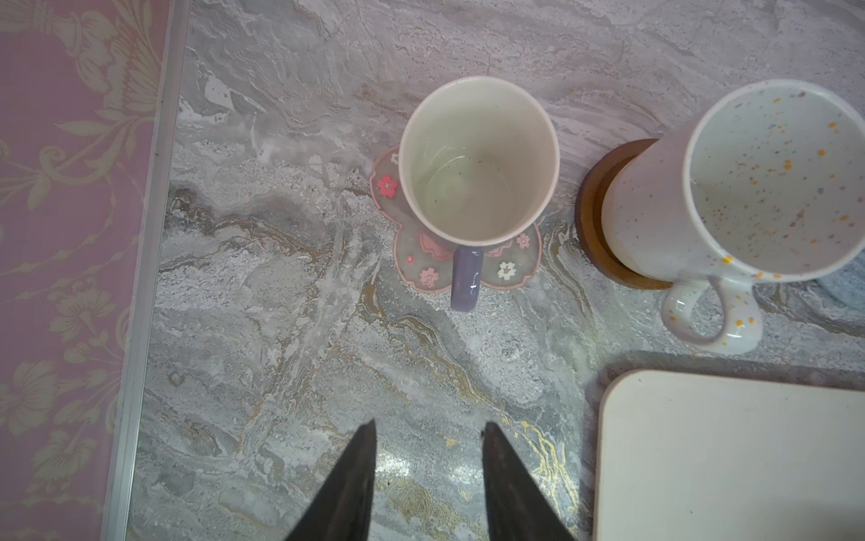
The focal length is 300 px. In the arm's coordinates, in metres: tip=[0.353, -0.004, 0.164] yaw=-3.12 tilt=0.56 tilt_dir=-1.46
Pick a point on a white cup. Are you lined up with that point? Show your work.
White cup: at (734, 207)
Spot straight below the gripper: (436, 350)
Error right in the image ≈ 0.204 m
Error up in the image ≈ 0.097 m
Image right, in the arm's axes = (cos(yaw), sin(yaw)) = (cos(-3.12), sin(-3.12)) = (-1.000, -0.022)
Image up, in the arm's axes = (-sin(yaw), cos(yaw)) = (0.022, -1.000)
Move = error right × image right + error up × image up = 0.204 × (-1.000, -0.022) + 0.097 × (0.022, -1.000) = (-0.202, -0.101) m
New position = tip + move = (0.353, -0.004) + (-0.202, -0.101) = (0.151, -0.105) m
Distance to move = √((-0.202)² + (-0.101)²) = 0.226 m
Lined up (within 0.02 m)? 0.226 ≥ 0.02, so no
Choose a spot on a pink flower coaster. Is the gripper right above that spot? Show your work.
Pink flower coaster: at (421, 258)
Spot straight below the gripper: (436, 350)
Error right in the image ≈ -0.011 m
Error up in the image ≈ 0.070 m
Image right, in the arm's axes = (cos(yaw), sin(yaw)) = (cos(-3.12), sin(-3.12)) = (-1.000, -0.022)
Image up, in the arm's axes = (-sin(yaw), cos(yaw)) = (0.022, -1.000)
Move = error right × image right + error up × image up = -0.011 × (-1.000, -0.022) + 0.070 × (0.022, -1.000) = (0.013, -0.070) m
New position = tip + move = (0.353, -0.004) + (0.013, -0.070) = (0.366, -0.074) m
Distance to move = √(0.013² + (-0.070)²) = 0.071 m
Lined up (within 0.02 m)? 0.071 ≥ 0.02, so no
